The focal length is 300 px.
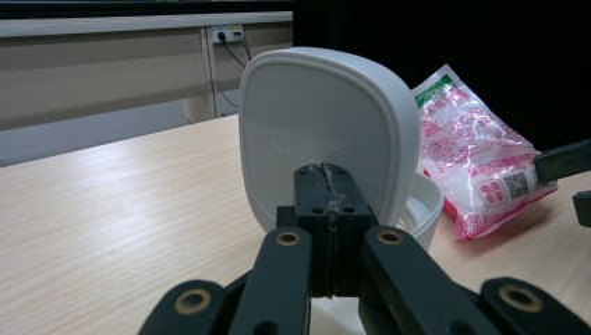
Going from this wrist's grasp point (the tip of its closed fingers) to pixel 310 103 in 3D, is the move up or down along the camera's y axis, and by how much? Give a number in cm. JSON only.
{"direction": "up", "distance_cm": 3.3}

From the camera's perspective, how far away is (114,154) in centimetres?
41.4

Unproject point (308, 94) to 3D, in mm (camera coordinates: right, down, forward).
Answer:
(5, -28, 117)

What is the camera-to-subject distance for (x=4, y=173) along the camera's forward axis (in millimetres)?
365

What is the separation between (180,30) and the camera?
1519 mm

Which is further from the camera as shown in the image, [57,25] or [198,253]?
[57,25]

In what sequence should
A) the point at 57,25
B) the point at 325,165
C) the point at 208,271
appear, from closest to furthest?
the point at 325,165 → the point at 208,271 → the point at 57,25

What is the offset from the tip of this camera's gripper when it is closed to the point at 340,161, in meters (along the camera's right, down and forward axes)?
(0.008, -0.010, 0.004)

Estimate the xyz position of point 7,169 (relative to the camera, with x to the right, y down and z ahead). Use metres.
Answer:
(-0.358, 0.002, 0.374)

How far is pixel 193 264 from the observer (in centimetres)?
25.1

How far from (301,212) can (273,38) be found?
185.4 cm

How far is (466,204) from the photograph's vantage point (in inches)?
10.75

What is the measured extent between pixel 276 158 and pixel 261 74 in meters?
0.04

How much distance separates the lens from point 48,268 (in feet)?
0.80

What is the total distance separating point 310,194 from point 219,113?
1.80m

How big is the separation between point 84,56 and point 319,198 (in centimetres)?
167.0

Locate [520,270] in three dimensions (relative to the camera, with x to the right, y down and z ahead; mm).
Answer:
(185, 84, 247)

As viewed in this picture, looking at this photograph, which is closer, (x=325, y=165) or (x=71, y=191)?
(x=325, y=165)

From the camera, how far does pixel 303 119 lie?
128 millimetres

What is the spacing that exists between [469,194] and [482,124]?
0.10m

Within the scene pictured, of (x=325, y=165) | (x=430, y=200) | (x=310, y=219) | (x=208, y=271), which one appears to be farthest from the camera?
(x=208, y=271)

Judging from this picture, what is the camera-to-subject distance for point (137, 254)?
0.850ft

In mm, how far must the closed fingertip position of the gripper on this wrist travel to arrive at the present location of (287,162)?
44

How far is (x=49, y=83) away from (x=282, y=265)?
169.9 centimetres

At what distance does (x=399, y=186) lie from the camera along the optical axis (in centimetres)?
9.8

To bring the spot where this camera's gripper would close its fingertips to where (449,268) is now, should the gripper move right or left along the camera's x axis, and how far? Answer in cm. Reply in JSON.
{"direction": "right", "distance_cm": 11.7}

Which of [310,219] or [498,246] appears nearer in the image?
[310,219]
